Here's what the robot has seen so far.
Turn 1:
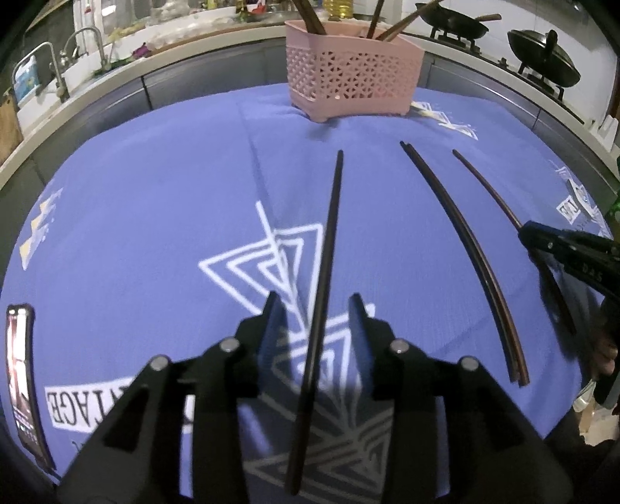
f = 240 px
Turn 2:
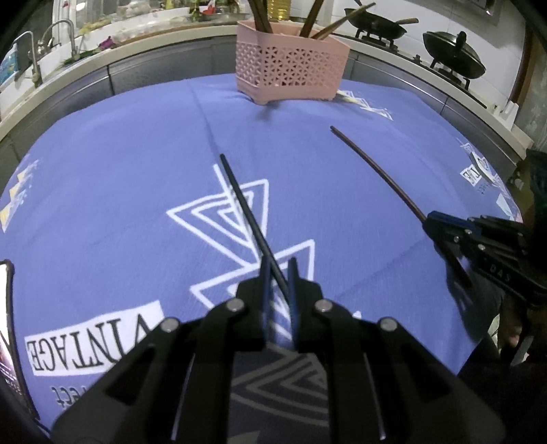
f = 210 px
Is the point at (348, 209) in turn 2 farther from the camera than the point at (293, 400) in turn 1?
Yep

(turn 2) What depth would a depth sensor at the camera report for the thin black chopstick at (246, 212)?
14.9cm

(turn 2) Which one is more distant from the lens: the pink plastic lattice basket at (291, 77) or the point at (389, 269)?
The pink plastic lattice basket at (291, 77)

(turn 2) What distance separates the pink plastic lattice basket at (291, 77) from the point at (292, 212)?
20.9cm

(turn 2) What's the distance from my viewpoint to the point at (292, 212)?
15.8cm

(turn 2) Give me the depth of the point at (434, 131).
34.2cm

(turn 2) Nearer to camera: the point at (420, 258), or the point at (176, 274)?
The point at (176, 274)

